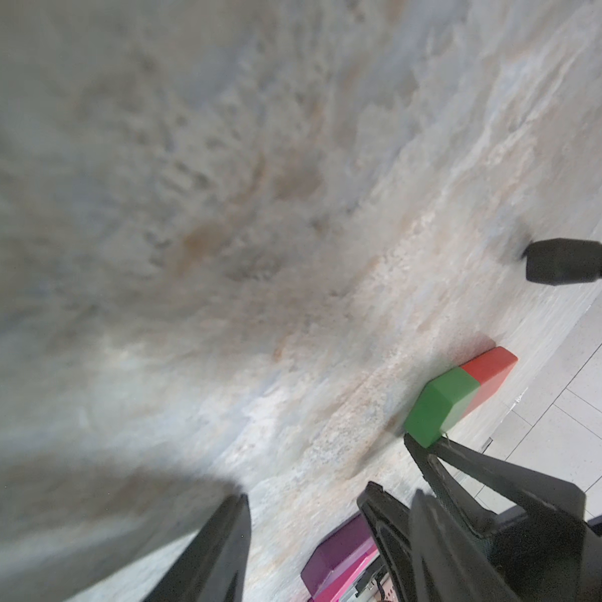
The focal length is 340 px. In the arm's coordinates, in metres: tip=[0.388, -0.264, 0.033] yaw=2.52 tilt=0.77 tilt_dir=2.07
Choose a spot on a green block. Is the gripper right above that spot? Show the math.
Green block: pixel (443, 400)
Where the gripper would land: (294, 455)
Gap right in the picture ≈ 0.072 m
Gap up in the picture ≈ -0.032 m, after correcting for the viewing angle (in raw pixels, the point is above the landing spot)
Picture right, in the arm's axes = (cos(yaw), sin(yaw)) = (cos(2.52), sin(2.52)) = (-0.813, 0.582)
Picture up, in the arm's axes = (-sin(yaw), cos(yaw)) = (-0.582, -0.813)
Move = gap right × picture right + gap up × picture up = 0.072 × (-0.813, 0.582) + (-0.032) × (-0.582, -0.813) = (-0.040, 0.068) m
Target = tip + move = (0.388, -0.264) + (-0.040, 0.068) = (0.348, -0.196) m
Distance to move = √((-0.040)² + 0.068²) = 0.079 m
Lined up (within 0.02 m)? 0.079 ≥ 0.02, so no
